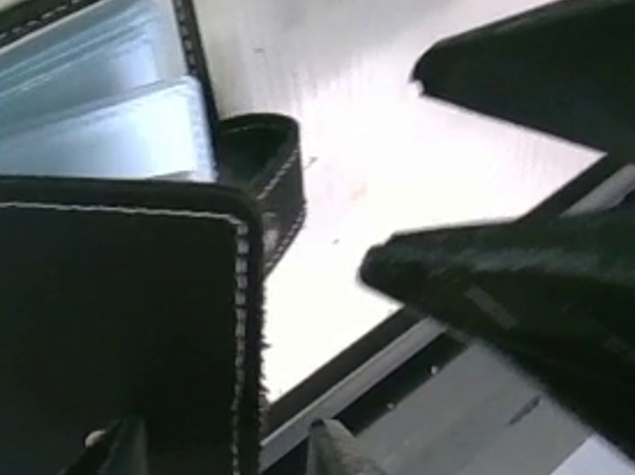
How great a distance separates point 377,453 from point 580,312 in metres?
0.17

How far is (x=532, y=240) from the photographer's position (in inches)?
6.05

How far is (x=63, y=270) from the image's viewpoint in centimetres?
12.6

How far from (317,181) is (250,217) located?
115 mm

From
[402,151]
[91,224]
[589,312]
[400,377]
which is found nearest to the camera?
[91,224]

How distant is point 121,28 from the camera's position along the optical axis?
0.16 metres

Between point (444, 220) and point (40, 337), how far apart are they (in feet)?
0.57

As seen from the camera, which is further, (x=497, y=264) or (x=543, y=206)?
(x=543, y=206)

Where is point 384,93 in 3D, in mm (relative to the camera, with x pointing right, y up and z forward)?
(17, 38, 235)

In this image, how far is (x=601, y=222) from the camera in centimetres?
14.9

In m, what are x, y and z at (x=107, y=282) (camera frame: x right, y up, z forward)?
(-0.031, -0.006, 0.125)

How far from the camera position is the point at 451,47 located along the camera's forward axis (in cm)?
19.8

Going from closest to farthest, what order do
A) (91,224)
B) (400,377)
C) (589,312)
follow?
(91,224)
(589,312)
(400,377)

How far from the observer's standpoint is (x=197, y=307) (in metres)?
0.12

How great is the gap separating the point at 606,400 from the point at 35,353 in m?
0.10

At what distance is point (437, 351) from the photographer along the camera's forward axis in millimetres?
319

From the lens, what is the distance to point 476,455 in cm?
36.8

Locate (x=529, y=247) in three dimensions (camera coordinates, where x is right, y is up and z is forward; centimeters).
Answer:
(3.6, -0.2, 15.3)

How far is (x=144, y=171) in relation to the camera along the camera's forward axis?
17.5 cm

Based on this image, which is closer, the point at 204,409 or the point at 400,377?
the point at 204,409

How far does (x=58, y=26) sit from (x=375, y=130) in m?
0.10

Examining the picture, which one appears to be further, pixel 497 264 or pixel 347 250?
pixel 347 250
